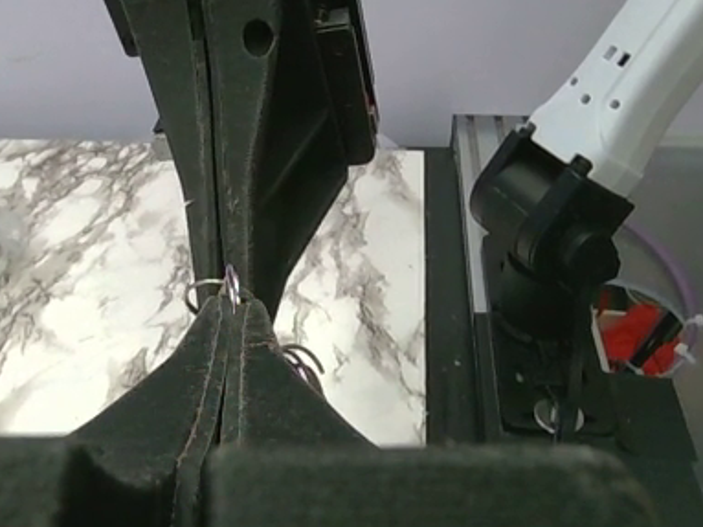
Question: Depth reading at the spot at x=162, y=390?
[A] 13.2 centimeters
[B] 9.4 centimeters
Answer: [B]

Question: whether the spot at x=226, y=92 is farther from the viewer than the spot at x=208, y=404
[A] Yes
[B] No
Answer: [A]

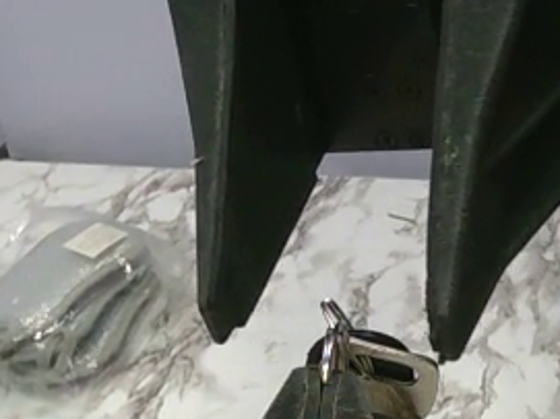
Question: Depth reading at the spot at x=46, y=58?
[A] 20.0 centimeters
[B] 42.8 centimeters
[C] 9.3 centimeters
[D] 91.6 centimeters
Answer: [D]

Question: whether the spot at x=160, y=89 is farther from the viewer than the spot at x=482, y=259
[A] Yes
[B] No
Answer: [A]

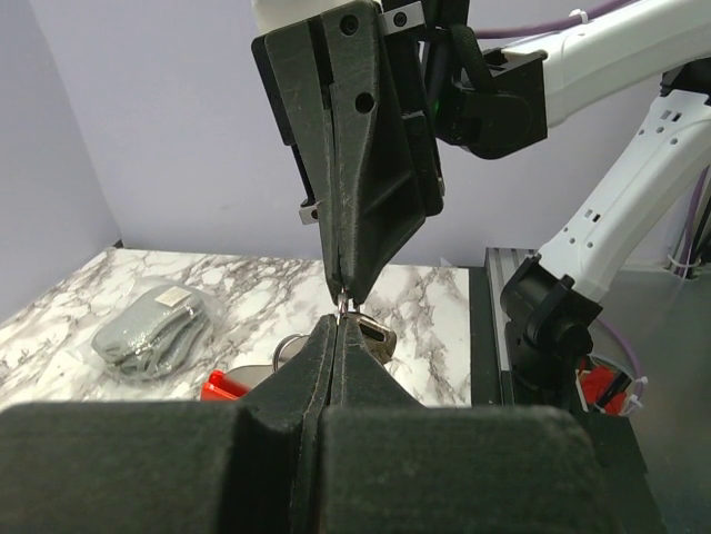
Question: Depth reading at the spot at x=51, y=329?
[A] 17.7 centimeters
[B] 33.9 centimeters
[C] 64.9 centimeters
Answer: [C]

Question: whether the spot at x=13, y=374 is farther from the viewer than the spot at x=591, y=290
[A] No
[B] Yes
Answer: [B]

